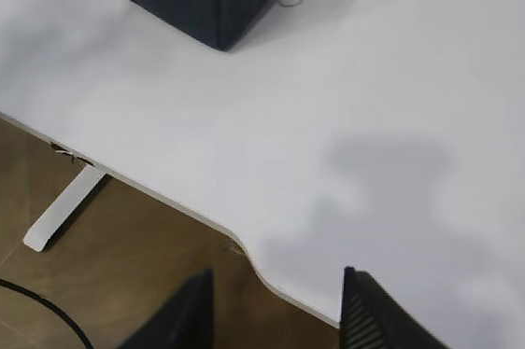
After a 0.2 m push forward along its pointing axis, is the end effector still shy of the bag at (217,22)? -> yes
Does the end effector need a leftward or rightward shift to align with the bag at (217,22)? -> Looks like left.
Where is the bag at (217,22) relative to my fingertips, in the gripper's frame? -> Go 0.048 m left, 0.052 m up and 0.367 m forward.
